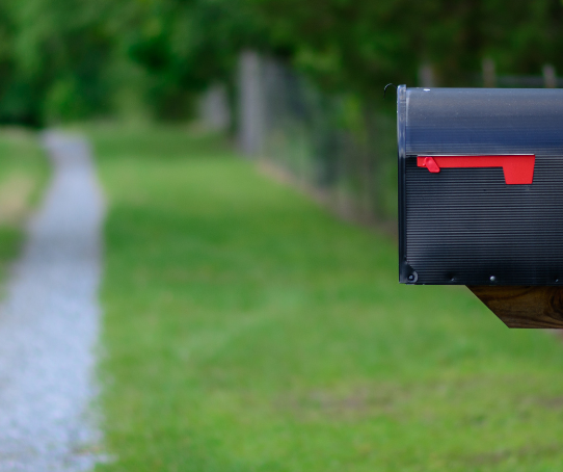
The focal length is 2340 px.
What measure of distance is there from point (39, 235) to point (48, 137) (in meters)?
41.8

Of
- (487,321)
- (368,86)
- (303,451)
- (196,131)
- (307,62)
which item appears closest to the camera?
(303,451)

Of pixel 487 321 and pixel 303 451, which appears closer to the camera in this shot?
pixel 303 451

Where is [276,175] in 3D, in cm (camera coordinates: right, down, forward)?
(-10, -126, 4865)

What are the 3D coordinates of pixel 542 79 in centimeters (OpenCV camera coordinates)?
(198, -118, 1776)

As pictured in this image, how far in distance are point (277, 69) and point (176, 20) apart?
220 inches

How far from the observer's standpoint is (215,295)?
70.3 feet

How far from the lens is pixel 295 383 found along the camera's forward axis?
1505cm

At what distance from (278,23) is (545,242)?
18486 mm

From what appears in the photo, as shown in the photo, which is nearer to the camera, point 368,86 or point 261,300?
point 261,300

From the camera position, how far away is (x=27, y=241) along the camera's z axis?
101 feet

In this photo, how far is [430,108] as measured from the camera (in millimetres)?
6477

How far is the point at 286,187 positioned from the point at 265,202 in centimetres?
513

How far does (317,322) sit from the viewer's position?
1880 cm

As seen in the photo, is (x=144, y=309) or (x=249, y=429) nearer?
(x=249, y=429)

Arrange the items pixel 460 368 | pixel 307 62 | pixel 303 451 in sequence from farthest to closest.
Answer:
pixel 307 62
pixel 460 368
pixel 303 451

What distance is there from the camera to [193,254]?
1048 inches

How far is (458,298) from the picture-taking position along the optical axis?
20.7m

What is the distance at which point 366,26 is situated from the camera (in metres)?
22.6

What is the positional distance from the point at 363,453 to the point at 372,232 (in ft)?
59.3

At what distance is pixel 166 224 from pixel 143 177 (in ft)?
51.1

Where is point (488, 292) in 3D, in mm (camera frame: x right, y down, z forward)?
(576, 157, 6521)

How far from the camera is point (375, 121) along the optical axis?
29.9 metres
